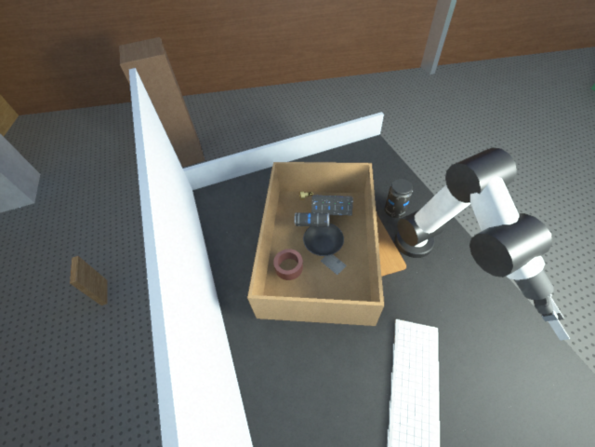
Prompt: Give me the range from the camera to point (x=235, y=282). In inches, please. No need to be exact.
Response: It's about 45 in away.

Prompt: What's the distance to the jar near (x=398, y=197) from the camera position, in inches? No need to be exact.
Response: Roughly 47 in from the viewpoint.

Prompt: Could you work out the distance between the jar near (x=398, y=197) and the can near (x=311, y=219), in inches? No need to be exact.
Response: My estimate is 13 in.

